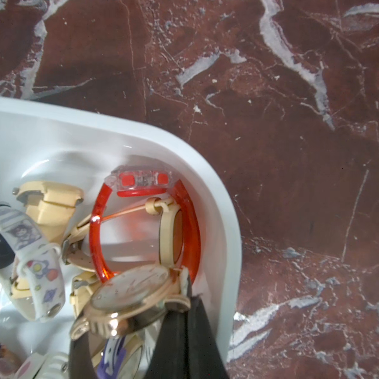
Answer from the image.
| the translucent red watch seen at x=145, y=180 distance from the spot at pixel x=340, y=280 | 0.146 meters |
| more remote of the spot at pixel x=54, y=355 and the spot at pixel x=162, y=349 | The spot at pixel x=54, y=355 |
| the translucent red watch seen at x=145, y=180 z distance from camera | 0.114 meters |
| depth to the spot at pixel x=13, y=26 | 0.151 meters |
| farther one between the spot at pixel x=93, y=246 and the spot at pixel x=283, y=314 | The spot at pixel x=283, y=314 |
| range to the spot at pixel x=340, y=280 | 0.149 meters |
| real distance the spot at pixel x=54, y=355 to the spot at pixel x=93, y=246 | 0.076 meters |
